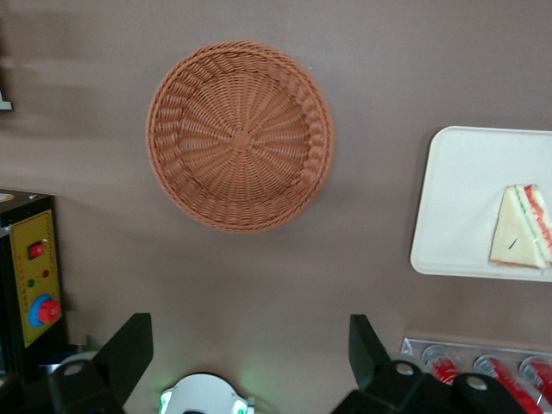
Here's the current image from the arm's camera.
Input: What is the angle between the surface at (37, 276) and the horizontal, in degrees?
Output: Roughly 89°
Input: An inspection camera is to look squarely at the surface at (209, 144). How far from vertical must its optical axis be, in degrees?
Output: Roughly 3°
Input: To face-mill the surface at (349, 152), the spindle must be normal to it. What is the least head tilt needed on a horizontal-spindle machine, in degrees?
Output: Roughly 90°
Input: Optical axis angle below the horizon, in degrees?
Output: Roughly 74°
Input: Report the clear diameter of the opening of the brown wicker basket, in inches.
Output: Roughly 10.8 inches
